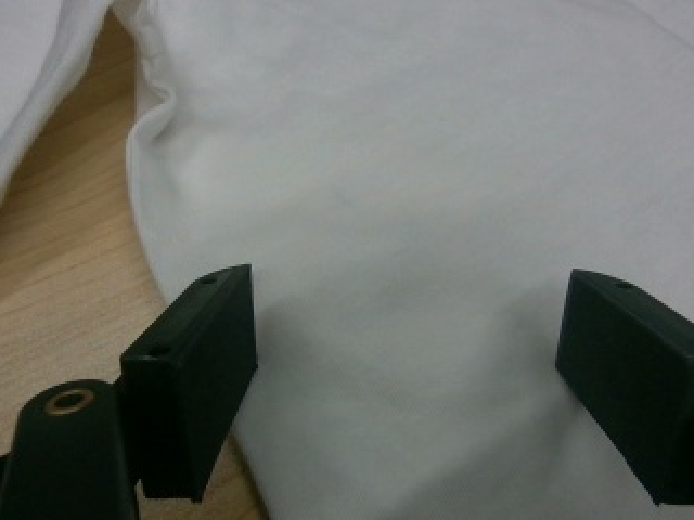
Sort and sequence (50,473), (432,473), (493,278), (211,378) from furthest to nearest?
(493,278) > (432,473) > (211,378) > (50,473)

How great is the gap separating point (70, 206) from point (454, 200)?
0.103 m

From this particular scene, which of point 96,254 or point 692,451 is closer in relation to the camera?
point 692,451

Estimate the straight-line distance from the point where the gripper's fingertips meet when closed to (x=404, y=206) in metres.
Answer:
0.024

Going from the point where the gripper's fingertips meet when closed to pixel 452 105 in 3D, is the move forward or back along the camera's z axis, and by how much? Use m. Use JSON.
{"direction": "forward", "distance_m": 0.028}

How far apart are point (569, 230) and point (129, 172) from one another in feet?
0.381

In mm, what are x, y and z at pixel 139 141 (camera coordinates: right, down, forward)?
(-57, -33, 132)

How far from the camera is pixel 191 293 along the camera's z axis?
8.0 cm

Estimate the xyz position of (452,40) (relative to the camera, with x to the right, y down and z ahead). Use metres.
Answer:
(0.035, -0.073, 0.155)

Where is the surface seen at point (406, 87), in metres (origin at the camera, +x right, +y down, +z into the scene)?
(0.019, -0.053, 0.145)

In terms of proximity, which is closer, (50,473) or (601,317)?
(50,473)

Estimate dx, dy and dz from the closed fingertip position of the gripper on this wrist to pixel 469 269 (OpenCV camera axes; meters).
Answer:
(0.017, -0.005, 0.001)

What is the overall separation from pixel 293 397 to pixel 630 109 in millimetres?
129

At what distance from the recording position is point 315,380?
0.102 metres

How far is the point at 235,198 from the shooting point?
12.5cm

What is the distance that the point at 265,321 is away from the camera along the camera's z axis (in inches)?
4.26

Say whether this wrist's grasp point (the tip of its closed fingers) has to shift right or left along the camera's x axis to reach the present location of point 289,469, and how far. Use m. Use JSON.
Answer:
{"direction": "left", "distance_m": 0.024}

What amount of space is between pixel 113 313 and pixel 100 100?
7.4 centimetres

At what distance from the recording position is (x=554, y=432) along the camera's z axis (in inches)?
3.77

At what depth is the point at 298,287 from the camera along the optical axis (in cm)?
11.2

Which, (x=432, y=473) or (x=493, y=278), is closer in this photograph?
(x=432, y=473)

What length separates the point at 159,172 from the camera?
13.0cm

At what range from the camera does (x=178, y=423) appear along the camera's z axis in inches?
2.52

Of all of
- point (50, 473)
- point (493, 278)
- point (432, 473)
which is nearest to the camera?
point (50, 473)

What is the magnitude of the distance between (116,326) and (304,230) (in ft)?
0.163

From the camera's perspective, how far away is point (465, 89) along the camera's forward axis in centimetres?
14.4

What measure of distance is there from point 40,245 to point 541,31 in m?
0.166
